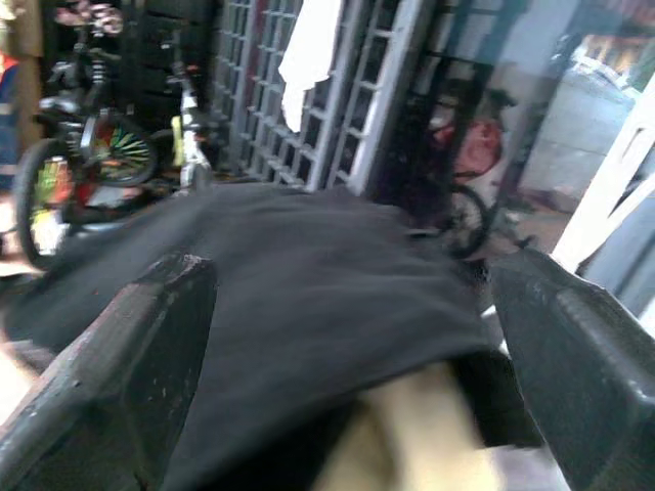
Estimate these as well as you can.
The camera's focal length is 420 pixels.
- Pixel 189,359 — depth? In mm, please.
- 85mm.
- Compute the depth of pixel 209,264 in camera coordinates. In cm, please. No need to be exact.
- 10cm.
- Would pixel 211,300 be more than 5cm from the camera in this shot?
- Yes.
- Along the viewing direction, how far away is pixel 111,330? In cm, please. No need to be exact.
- 7cm.
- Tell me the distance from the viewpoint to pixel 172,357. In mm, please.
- 74mm.
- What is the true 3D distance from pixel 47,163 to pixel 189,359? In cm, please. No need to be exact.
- 119cm.
